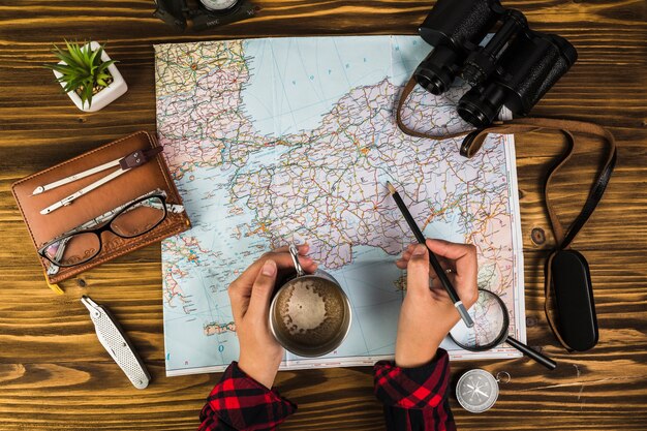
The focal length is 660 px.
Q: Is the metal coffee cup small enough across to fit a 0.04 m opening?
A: no
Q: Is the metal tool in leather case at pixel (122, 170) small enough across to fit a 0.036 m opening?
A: yes
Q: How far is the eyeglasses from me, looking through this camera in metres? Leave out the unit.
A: 0.686
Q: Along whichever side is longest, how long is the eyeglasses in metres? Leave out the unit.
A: 0.152
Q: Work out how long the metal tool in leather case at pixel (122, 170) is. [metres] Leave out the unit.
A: 0.142
